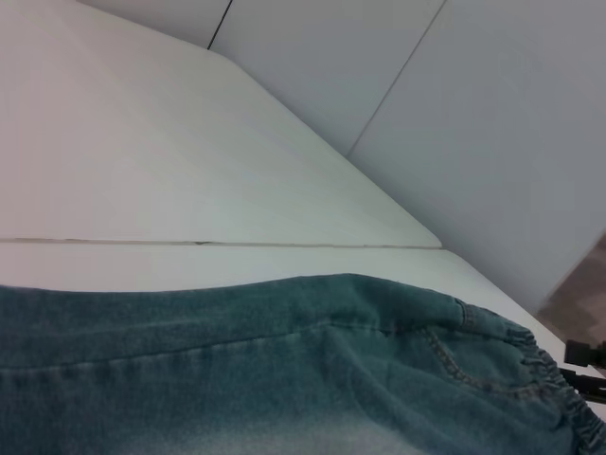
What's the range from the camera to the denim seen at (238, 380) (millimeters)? 336 mm
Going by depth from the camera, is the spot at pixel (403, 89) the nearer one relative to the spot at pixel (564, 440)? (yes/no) No
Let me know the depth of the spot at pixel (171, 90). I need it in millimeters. 768 mm
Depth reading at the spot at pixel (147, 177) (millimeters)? 512 mm
